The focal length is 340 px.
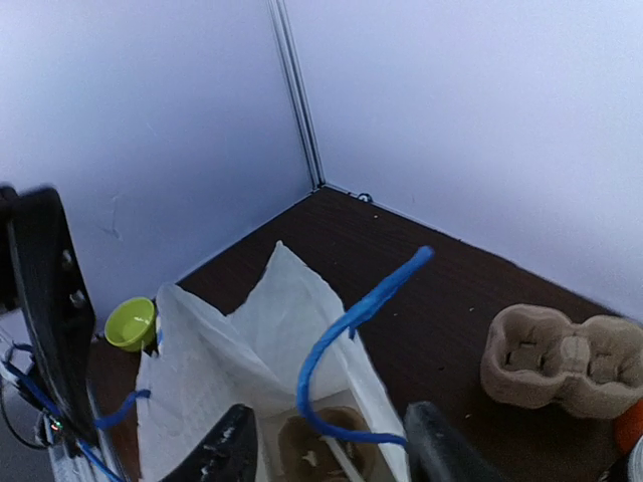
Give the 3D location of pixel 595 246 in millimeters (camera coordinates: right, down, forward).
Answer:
(416, 13, 415)

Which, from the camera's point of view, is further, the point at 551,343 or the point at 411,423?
the point at 551,343

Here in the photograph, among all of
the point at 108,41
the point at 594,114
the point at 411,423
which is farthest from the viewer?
the point at 108,41

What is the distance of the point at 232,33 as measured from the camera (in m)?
0.62

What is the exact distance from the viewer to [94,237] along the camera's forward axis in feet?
1.91

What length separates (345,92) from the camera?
0.68m

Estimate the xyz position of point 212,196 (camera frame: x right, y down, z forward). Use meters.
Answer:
(-0.259, -0.095, 0.743)

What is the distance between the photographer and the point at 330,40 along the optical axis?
62.4 cm

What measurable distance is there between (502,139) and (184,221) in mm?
651

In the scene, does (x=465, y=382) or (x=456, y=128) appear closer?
(x=465, y=382)

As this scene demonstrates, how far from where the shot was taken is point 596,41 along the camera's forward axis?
27.9 centimetres

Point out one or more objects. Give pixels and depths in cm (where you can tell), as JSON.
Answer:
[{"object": "brown cardboard carrier", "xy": [322, 442]}, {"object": "cardboard cup carrier", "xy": [563, 362], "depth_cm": 29.5}]

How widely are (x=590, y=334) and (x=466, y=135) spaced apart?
1.185ft

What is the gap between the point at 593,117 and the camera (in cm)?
33.5

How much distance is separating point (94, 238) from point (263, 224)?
38.7 centimetres

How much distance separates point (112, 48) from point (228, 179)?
1.286 feet

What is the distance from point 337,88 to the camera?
2.267ft

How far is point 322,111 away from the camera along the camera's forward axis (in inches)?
30.29
